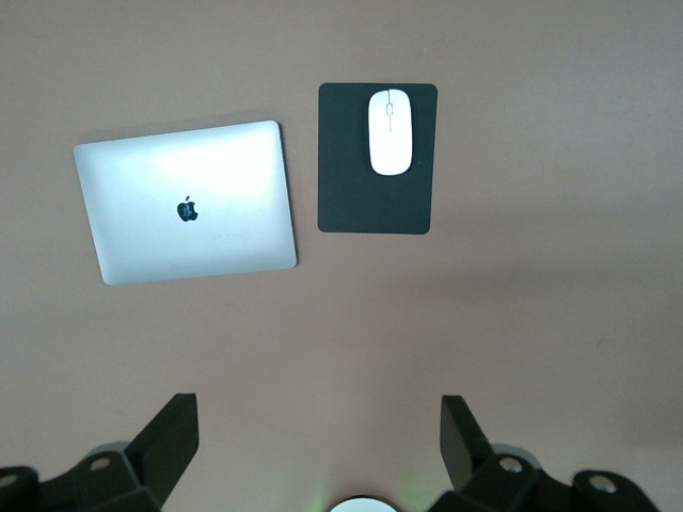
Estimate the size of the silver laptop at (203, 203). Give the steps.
True size ≈ 30.6 cm
Opposite edges: (88, 218), (287, 193)
Size in the image = √((287 - 88)² + (218 - 193)²) = 201 px
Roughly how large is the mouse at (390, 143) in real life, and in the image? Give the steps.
True size ≈ 11.5 cm
Opposite edges: (390, 89), (390, 175)
Size in the image = 175 - 89 = 86 px
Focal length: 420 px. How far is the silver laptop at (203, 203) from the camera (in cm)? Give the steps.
Depth = focal length × true size / size in the image = 420 × 30.6 / 201 = 63.9 cm
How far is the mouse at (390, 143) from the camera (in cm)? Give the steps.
Depth = focal length × true size / size in the image = 420 × 11.5 / 86 = 56.2 cm
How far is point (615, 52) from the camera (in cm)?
55.1
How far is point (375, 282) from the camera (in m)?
0.627
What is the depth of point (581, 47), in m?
0.551
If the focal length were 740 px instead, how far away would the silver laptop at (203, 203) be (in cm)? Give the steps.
Depth = focal length × true size / size in the image = 740 × 30.6 / 201 = 112.7 cm
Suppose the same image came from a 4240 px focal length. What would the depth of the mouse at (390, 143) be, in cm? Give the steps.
Depth = focal length × true size / size in the image = 4240 × 11.5 / 86 = 567.0 cm
